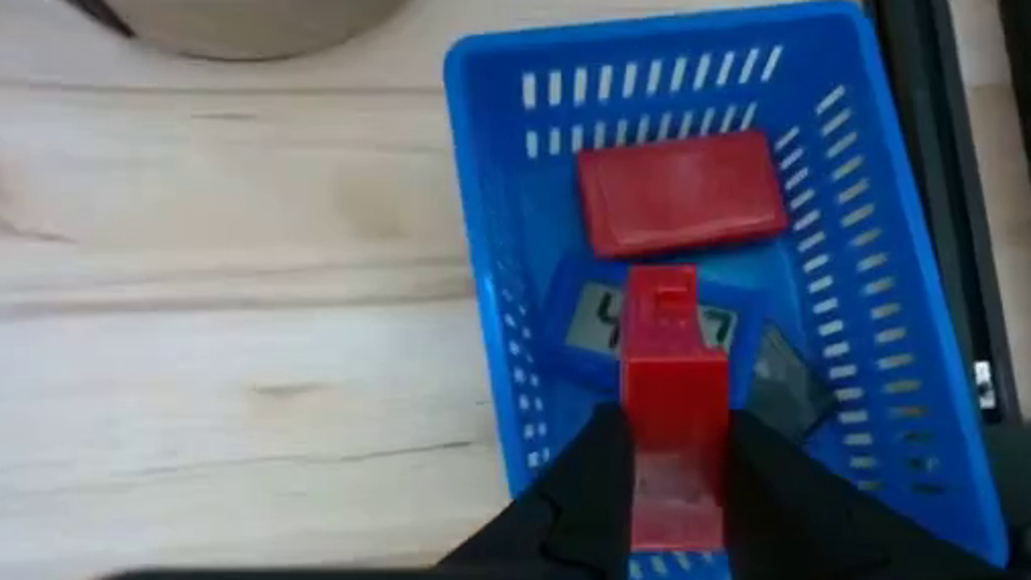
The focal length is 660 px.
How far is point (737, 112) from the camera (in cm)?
21.4
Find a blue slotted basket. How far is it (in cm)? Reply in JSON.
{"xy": [497, 259], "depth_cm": 16.7}
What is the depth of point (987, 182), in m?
0.245
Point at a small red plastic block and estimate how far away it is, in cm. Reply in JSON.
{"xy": [668, 406], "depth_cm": 9.3}
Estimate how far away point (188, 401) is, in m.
0.198
